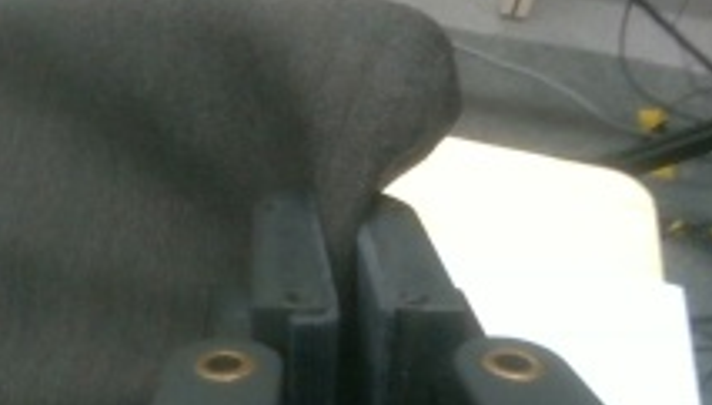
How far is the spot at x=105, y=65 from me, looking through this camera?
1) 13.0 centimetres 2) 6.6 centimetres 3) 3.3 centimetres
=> 1)
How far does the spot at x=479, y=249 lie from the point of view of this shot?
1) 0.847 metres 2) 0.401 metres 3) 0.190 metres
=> 2)
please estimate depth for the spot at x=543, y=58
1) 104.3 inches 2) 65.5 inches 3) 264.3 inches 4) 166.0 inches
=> 2)
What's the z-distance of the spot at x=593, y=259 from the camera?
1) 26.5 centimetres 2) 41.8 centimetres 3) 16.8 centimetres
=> 2)
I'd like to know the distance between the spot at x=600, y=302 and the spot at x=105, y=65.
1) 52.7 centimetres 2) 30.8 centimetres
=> 2)
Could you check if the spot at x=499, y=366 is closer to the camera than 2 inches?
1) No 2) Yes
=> 1)
